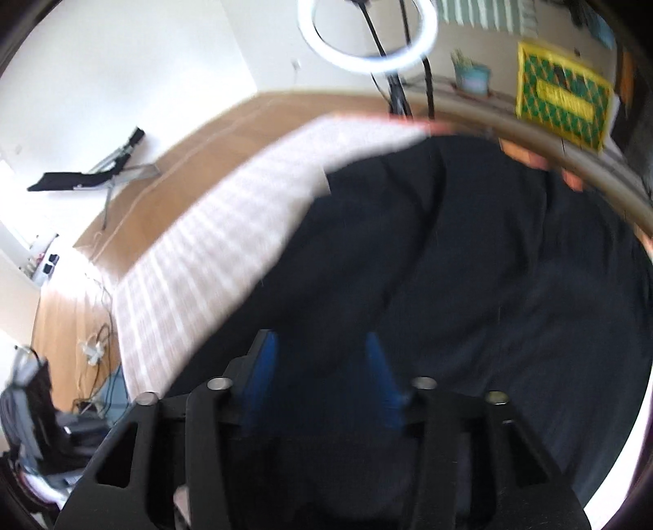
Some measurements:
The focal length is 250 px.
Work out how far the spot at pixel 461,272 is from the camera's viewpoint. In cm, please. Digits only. 20
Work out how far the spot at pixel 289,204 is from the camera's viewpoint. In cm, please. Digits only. 33
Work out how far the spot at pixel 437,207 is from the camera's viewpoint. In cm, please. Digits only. 24
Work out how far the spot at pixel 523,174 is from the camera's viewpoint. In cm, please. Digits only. 24
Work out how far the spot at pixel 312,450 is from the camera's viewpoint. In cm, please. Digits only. 15
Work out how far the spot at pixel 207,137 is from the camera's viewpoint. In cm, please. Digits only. 153
